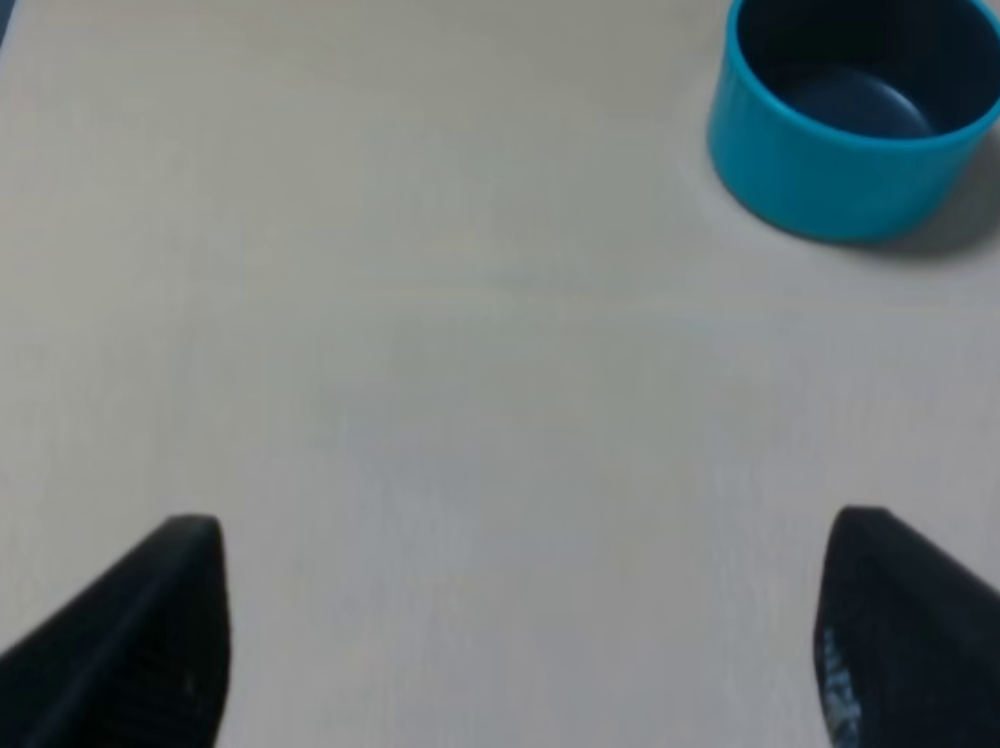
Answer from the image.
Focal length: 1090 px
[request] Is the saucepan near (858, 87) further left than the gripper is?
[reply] No
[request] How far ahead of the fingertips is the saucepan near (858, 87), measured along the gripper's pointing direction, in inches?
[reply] Roughly 15.5 in
